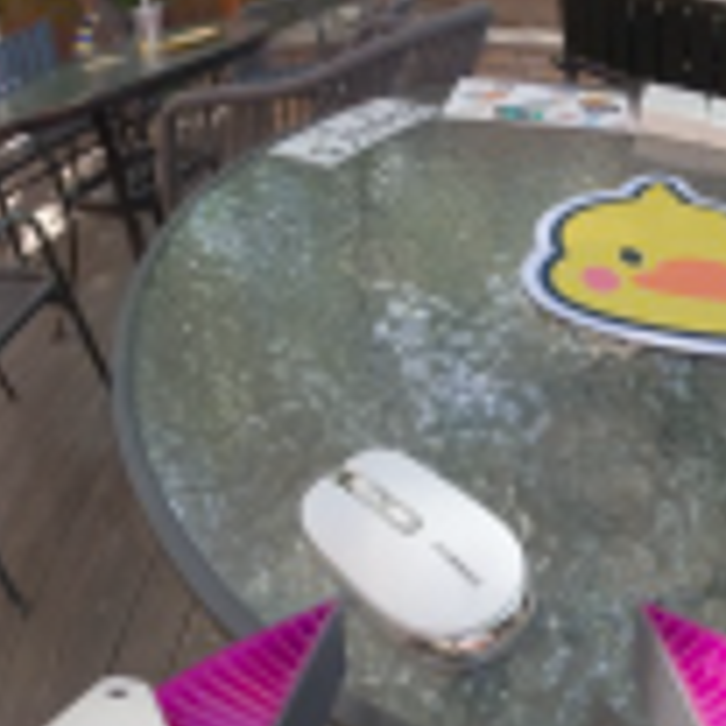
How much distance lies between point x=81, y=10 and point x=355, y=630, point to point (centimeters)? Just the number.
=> 504.1
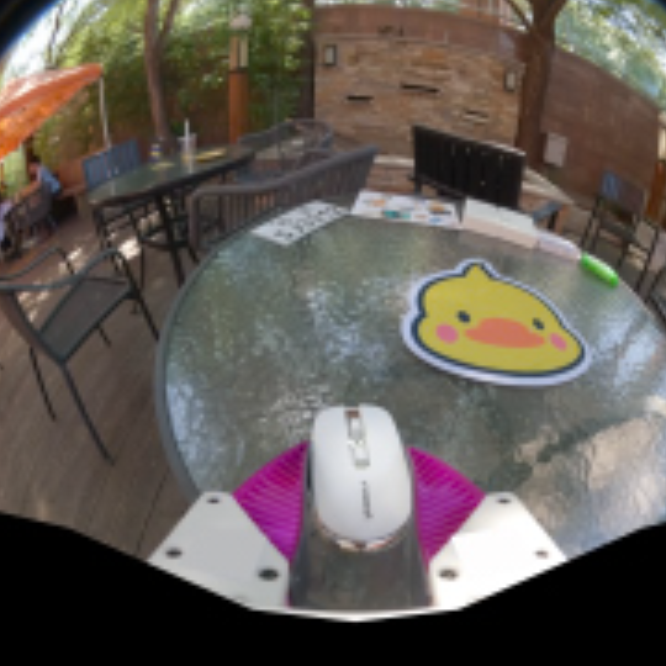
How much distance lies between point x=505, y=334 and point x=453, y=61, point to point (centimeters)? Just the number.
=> 413.4
